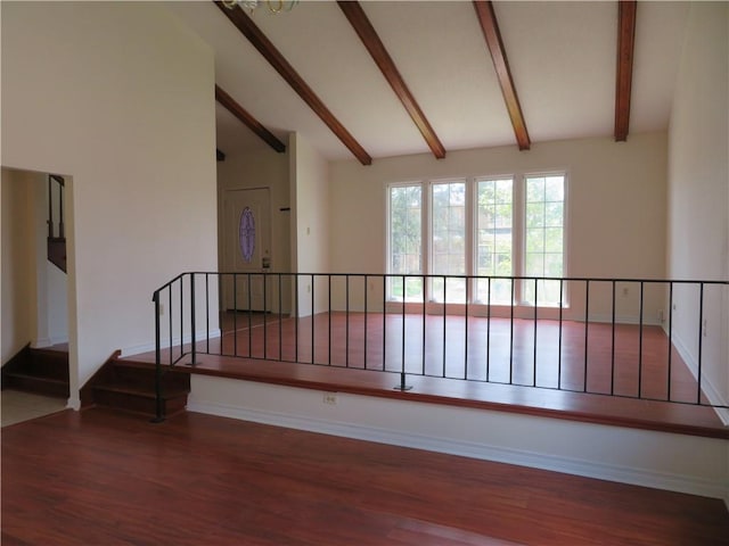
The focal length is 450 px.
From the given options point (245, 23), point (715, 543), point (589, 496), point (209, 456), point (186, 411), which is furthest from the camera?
point (245, 23)

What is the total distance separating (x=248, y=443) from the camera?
2.98 m

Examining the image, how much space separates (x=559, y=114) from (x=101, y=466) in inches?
224

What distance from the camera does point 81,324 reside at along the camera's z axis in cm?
363

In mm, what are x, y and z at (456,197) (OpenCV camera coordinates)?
(1357, -1121, 6645)

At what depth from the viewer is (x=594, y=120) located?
5.48 meters

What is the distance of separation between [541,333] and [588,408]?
273 centimetres

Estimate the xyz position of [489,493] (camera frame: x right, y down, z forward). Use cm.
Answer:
(64, 114, 231)

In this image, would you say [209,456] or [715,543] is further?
[209,456]

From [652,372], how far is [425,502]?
2.24 m

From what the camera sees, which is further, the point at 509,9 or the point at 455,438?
the point at 509,9

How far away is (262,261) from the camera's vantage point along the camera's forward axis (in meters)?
6.89

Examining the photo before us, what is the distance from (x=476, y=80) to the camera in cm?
491

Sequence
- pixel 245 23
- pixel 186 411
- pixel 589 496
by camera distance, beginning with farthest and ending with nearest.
1. pixel 245 23
2. pixel 186 411
3. pixel 589 496

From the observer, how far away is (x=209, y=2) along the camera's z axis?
418 centimetres

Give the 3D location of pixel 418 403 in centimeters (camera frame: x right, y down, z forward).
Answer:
(34, 83, 285)

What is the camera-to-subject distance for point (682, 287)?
14.3 feet

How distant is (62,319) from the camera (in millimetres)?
4590

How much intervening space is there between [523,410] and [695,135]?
2.76m

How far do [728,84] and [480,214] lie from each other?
398cm

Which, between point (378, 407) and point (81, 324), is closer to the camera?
point (378, 407)

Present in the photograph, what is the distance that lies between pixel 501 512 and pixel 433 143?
5.07 m

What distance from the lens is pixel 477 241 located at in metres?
6.50
